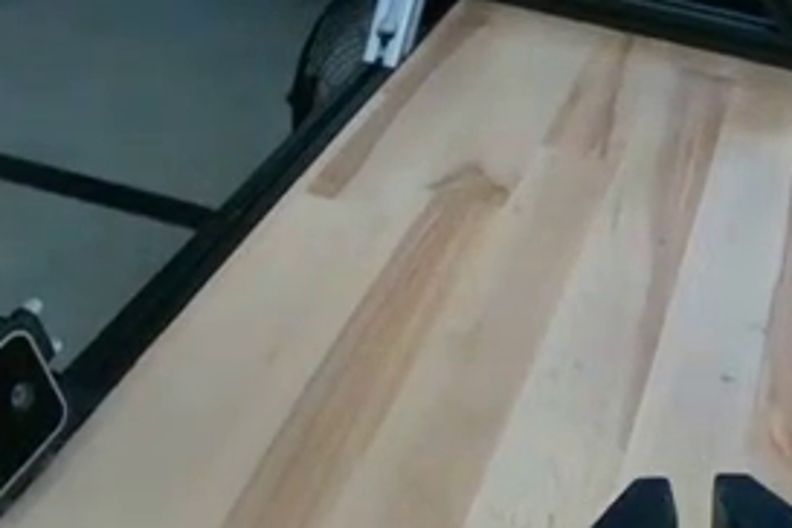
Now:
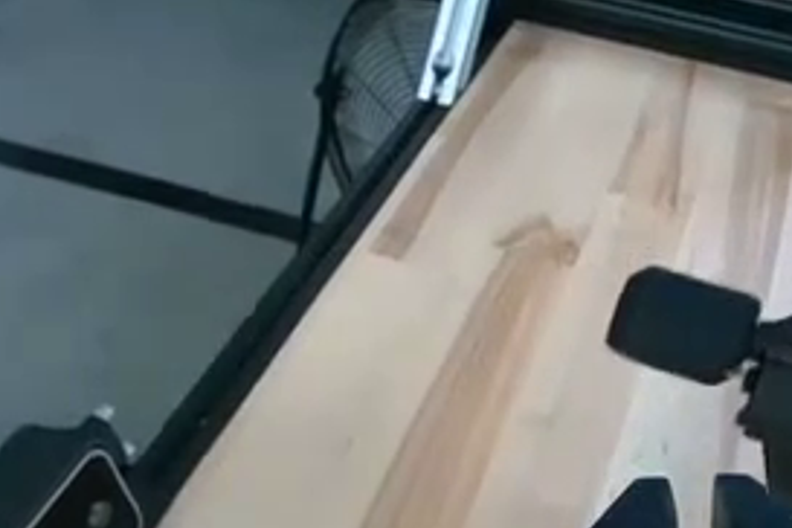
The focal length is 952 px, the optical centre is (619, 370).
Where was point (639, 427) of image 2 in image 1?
[556, 349]
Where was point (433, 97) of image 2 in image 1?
[378, 59]
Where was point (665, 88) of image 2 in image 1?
[603, 57]
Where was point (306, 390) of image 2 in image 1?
[236, 308]
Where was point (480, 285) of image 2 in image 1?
[411, 221]
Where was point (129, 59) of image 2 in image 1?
[105, 71]
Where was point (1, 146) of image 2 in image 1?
out of view
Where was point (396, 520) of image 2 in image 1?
[315, 421]
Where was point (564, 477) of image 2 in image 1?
[481, 387]
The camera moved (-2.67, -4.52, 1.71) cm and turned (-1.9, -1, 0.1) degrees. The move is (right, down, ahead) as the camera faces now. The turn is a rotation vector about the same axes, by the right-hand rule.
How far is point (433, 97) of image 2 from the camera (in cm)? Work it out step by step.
In image 1: (378, 59)
Lens distortion: small
With the camera's turn undone = (378, 59) rotated by (1.9, 1, -0.1) degrees = (392, 25)
Shift in y = 25 - 97 = -72 px
Pixels from centre = 25 - 370 = -345 px
Depth = (focal length * move down - pixels from centre * move ahead) / shift = (952 * (-4.52) - (-345) * 1.71) / (-72) = (-4303.04 - (-589.95)) / (-72) = -3713.09 / (-72) = 51.6 cm
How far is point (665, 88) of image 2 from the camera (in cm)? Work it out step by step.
In image 1: (603, 57)
Lens distortion: small
With the camera's turn undone = (603, 57) rotated by (1.9, 1, -0.1) degrees = (619, 22)
Shift in y = 22 - 88 = -66 px
Pixels from centre = 22 - 370 = -348 px
Depth = (focal length * move down - pixels from centre * move ahead) / shift = (952 * (-4.52) - (-348) * 1.71) / (-66) = (-4303.04 - (-595.08)) / (-66) = -3707.96 / (-66) = 56.2 cm
